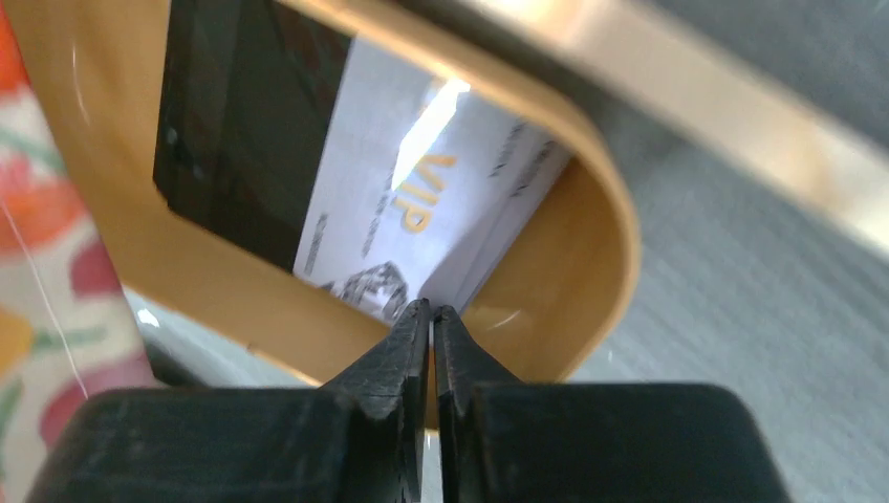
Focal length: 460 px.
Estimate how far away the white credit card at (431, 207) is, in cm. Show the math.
Physical size ~ 6.4 cm
Endpoints: (324, 150), (507, 247)
Size in the image = sqrt((507 - 324)**2 + (247 - 150)**2) = 207 px
Depth = focal length * physical size / size in the image = 460 * 6.4 / 207 = 14.2 cm
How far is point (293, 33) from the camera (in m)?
0.13
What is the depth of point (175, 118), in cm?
15.2
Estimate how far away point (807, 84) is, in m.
0.11
